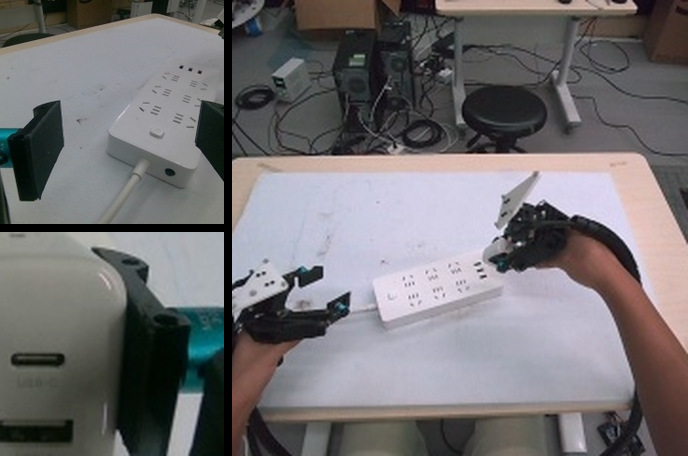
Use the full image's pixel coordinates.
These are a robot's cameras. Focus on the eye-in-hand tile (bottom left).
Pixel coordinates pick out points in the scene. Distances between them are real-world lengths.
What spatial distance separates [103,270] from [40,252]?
0.012m

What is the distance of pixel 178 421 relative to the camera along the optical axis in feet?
0.801

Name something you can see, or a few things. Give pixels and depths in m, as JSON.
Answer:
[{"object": "white USB charger block", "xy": [32, 375], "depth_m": 0.090}]

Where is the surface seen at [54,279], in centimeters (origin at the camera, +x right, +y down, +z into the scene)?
(-1.0, -1.1, 8.6)

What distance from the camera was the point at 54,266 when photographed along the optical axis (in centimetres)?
8.6

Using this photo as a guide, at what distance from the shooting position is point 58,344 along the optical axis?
0.089 metres

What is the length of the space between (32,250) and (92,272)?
12mm

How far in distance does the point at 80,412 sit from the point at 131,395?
10 mm

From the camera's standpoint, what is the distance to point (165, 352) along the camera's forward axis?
0.287 ft

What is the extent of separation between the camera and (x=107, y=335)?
0.091 meters

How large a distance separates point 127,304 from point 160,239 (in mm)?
167

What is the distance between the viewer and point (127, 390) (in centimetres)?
9.6

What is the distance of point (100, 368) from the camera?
9.3cm

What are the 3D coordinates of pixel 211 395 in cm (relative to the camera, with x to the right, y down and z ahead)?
(1.5, 0.8, 8.2)

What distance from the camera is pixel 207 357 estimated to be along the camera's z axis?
0.304 feet
